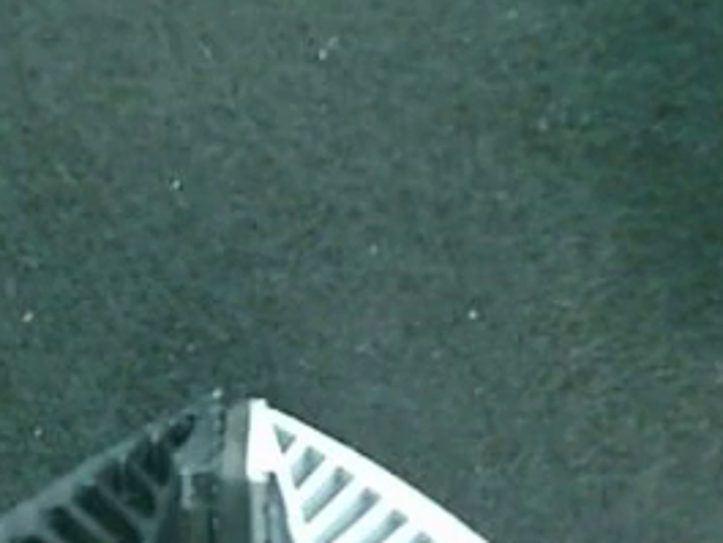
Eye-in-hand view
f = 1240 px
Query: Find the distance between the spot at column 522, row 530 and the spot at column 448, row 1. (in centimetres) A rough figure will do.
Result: 7
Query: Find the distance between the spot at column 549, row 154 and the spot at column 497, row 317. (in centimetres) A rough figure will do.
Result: 2
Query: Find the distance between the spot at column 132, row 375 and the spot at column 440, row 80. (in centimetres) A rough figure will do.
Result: 6
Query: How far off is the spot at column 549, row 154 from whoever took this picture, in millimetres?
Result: 165
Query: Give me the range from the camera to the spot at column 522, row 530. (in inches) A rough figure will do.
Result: 6
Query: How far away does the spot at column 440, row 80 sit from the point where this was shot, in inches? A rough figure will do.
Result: 6
